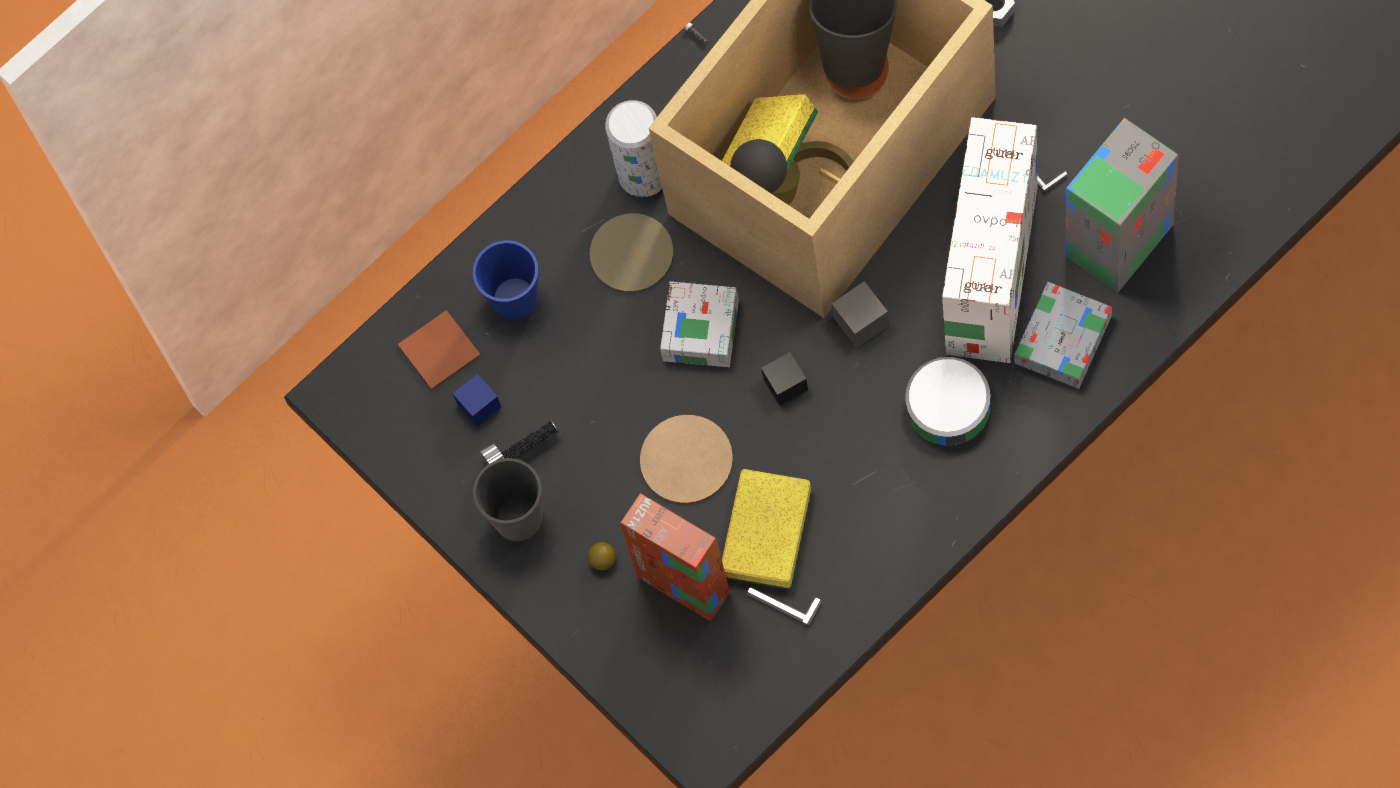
1. Quick one: depth of the ball seen at (601, 556)?
13.1ft.
2. Which one's nearer, the surface at (8, 170) or the sponge seen at (766, 529)?
The sponge seen at (766, 529).
3. The cup seen at (853, 38) from the box seen at (1121, 205), distance?
1.1ft.
4. Please tell me the depth of the cup seen at (853, 38) as seen from the camera.
13.2ft.
5. In this image, is the box seen at (1121, 205) over 5.8ft away from the camera?
Yes.
6. i need the depth for the surface at (1009, 288)
12.9ft.
7. The surface at (1203, 209) — depth?
13.5ft.
